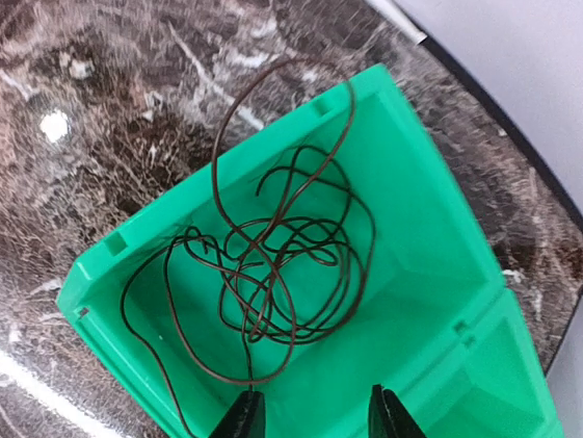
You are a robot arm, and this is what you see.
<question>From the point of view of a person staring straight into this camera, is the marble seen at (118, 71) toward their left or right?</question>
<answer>right</answer>
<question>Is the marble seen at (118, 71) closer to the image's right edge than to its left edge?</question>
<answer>no</answer>
